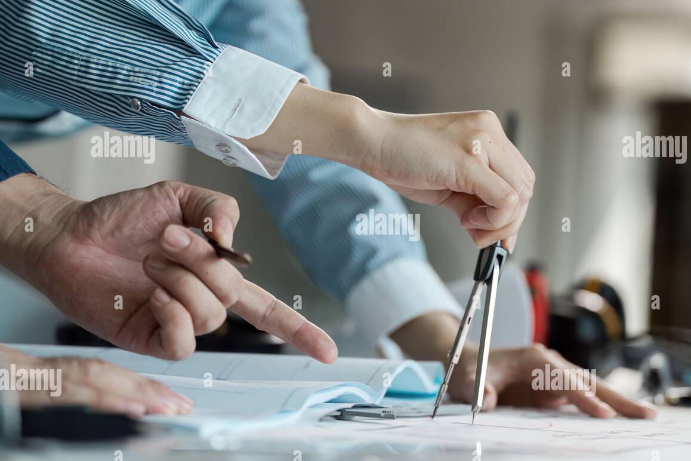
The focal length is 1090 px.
The distance from the camera to the white shirt cuff at (238,108) is 0.628 metres.
The range from the camera to the drafting compass at (481,280) is 0.684 metres.
A straight line from the drafting compass at (481,280) to the stack of papers at (265,386) would be 0.151 metres long.
